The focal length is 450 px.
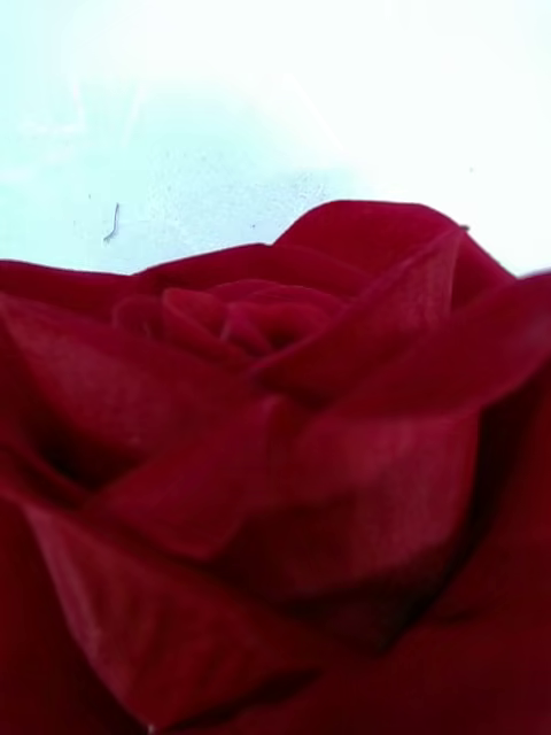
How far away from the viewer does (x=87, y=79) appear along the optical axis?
0.262 feet
